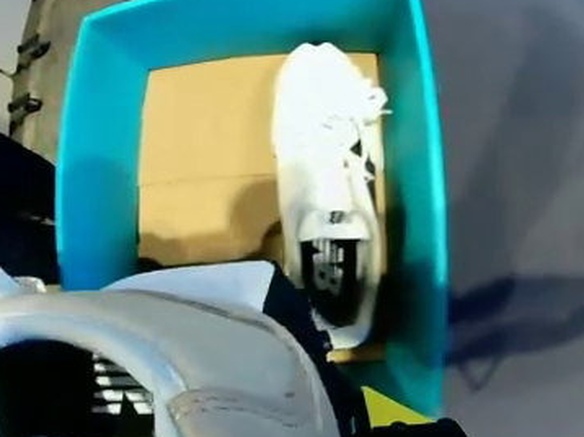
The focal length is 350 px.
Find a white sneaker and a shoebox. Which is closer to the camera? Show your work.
White sneaker: at (328, 106), depth ≈ 27.5 cm
Shoebox: at (165, 150), depth ≈ 34.3 cm
Comparison: 27.5 < 34.3
Answer: white sneaker
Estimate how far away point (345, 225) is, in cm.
25.5
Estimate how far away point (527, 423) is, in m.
0.411
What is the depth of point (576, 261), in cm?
39.5
